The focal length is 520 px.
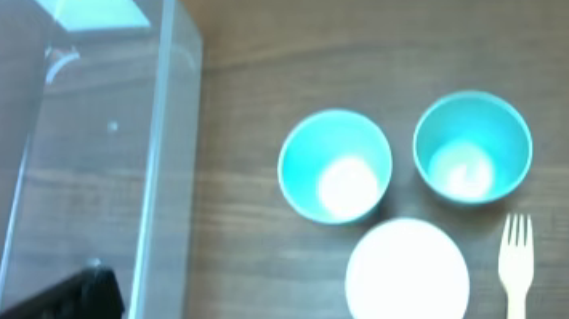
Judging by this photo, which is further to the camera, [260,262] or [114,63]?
[114,63]

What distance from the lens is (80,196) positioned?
1.600 ft

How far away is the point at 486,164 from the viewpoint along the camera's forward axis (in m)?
0.405

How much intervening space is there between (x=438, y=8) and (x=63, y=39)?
0.357m

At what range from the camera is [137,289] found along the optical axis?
1.140ft

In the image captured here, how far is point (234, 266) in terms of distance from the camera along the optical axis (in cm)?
43.9

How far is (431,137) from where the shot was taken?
1.261 ft

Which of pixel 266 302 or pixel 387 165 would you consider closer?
pixel 387 165

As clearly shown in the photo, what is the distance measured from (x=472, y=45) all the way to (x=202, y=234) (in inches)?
11.11

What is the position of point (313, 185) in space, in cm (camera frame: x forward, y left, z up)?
(42.2, -2.4, -2.0)

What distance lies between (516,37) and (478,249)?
0.188m

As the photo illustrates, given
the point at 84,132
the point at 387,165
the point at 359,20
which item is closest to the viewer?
the point at 387,165

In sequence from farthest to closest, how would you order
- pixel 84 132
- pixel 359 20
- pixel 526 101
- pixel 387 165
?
pixel 84 132 > pixel 359 20 > pixel 526 101 > pixel 387 165

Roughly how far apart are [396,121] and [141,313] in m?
0.239

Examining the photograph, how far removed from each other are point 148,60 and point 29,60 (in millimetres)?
107

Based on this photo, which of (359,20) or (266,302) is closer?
(266,302)

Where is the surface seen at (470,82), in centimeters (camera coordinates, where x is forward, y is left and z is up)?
(42.9, -16.1, 6.6)

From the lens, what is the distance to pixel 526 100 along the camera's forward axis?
413mm

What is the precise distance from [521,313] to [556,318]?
28mm

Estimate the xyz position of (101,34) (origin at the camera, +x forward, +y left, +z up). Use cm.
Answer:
(51.0, 17.0, 11.9)

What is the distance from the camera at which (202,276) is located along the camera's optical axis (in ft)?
1.457

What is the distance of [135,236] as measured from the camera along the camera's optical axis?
46.6 centimetres

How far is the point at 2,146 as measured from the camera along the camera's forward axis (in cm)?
48.7
